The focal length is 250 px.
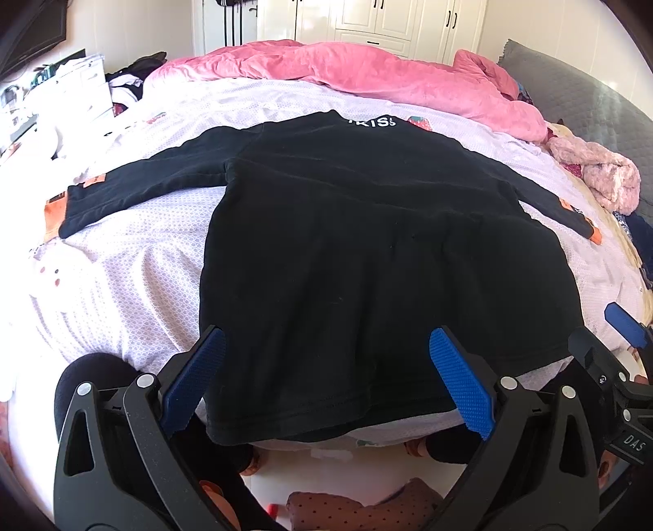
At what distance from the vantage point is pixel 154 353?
0.512ft

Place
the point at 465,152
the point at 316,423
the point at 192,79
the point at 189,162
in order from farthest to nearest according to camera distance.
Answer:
the point at 192,79
the point at 465,152
the point at 189,162
the point at 316,423

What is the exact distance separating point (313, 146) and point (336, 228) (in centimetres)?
17.2

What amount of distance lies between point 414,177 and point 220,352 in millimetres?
305

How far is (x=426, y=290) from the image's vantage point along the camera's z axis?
192mm

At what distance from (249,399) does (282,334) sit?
5.1 cm

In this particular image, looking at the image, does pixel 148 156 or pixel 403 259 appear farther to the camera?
pixel 148 156

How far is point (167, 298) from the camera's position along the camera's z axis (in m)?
0.173

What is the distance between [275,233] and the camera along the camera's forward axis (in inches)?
8.27

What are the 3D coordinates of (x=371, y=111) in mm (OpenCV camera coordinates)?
(97, -320, 467)

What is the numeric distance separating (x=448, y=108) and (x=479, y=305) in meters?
0.566

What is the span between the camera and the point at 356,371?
15.2 centimetres

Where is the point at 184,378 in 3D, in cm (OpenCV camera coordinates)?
(-4.9, 4.1, 7.1)

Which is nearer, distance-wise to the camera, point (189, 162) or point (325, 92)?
point (189, 162)

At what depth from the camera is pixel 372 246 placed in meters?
0.213

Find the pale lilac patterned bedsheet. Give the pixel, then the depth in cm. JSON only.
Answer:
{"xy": [134, 278], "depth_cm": 17.9}

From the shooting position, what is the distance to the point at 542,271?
21.0 cm

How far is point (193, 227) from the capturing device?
0.218 meters
